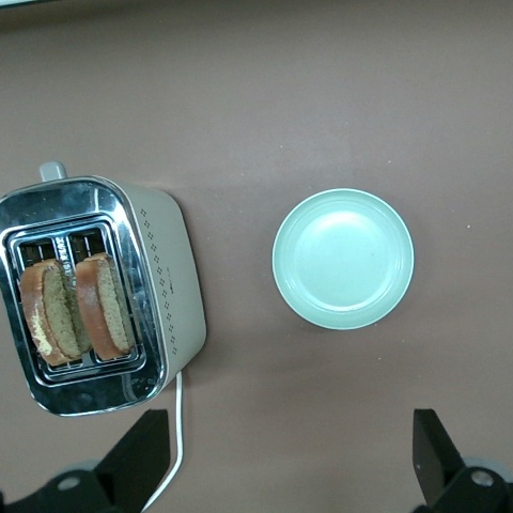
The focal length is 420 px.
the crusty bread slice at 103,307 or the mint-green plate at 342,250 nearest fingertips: the crusty bread slice
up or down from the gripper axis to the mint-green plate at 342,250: up
